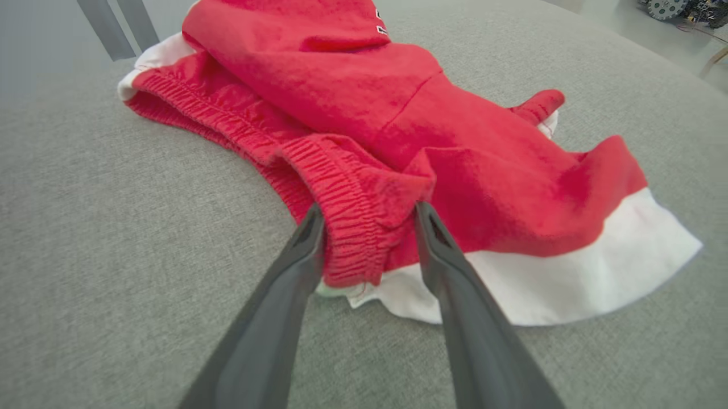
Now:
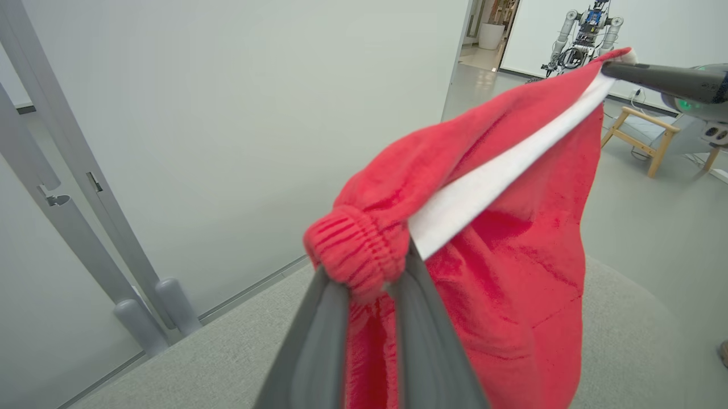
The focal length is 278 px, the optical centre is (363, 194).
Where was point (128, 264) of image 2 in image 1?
[125, 26]
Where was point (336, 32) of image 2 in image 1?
out of view
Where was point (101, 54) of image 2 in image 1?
out of view
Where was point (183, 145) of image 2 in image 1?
out of view
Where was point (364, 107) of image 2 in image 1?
out of view
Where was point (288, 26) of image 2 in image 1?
out of view
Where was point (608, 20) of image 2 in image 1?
out of view
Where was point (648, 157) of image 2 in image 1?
out of view
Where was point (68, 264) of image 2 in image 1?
out of view
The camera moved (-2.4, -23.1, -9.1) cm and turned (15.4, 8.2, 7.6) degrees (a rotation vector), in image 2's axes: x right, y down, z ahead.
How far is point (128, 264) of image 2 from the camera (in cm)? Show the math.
In image 1: (125, 26)
Lens distortion: too large to triangulate
Depth ≈ 49.9 cm
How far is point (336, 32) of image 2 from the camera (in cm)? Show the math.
In image 1: out of view, so can't triangulate
Depth ≈ 57.5 cm
